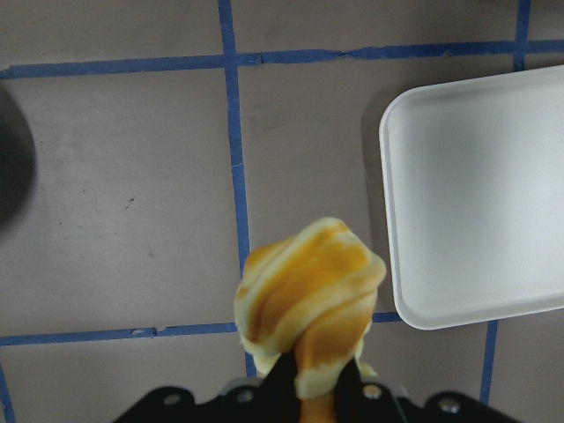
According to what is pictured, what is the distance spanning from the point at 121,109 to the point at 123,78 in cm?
2.4

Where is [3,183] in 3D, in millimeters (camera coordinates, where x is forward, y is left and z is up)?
(346, 238, 24)

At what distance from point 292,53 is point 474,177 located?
190 mm

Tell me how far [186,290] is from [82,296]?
0.313ft

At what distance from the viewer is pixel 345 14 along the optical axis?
322 mm

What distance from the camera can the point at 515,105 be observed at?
34.4cm

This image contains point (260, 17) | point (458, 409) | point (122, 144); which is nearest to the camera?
point (458, 409)

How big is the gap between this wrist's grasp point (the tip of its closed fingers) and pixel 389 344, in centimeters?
27.0

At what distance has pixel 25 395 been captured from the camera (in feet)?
1.321

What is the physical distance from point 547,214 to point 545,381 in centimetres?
18.4

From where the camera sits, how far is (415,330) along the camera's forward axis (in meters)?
0.400

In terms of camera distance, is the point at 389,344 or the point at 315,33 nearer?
the point at 315,33

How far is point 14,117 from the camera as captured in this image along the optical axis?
0.332 metres

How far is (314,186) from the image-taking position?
1.174 ft

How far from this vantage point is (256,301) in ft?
0.472

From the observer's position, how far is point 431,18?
325 mm

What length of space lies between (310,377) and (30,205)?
1.066ft

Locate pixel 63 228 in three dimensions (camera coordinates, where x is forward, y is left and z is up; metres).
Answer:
(0.359, 0.193, -0.015)

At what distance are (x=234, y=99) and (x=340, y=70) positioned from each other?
0.293 feet

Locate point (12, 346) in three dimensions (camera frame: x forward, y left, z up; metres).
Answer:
(0.388, 0.258, -0.129)

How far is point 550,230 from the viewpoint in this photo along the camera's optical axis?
0.375m

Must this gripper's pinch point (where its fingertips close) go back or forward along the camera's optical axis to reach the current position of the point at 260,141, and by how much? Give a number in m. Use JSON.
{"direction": "forward", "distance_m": 0.185}

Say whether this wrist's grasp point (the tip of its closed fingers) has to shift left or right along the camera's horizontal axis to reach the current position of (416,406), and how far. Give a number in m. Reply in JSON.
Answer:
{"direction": "right", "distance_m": 0.023}

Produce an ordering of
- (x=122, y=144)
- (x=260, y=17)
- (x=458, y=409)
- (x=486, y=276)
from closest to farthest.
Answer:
1. (x=458, y=409)
2. (x=260, y=17)
3. (x=122, y=144)
4. (x=486, y=276)

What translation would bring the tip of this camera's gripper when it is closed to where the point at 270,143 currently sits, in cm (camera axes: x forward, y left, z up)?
(18.6, 2.3, 11.5)

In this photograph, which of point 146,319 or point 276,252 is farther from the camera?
point 146,319

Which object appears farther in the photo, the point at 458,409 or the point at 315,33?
the point at 315,33
